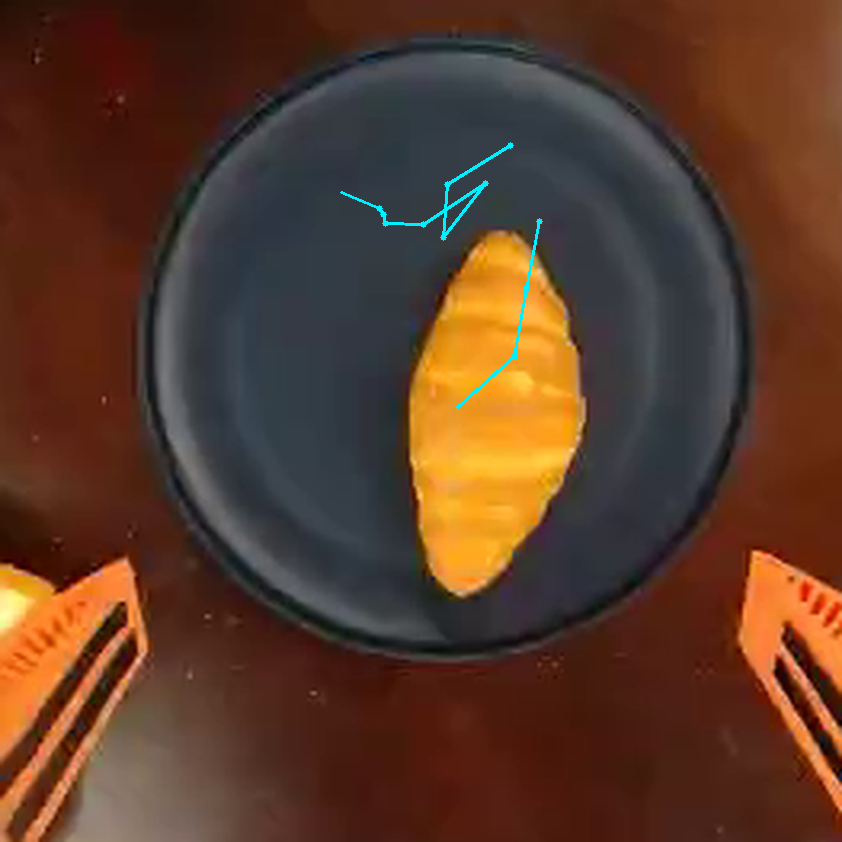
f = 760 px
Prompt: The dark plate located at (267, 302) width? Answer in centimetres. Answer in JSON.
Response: {"value_cm": 25.6}

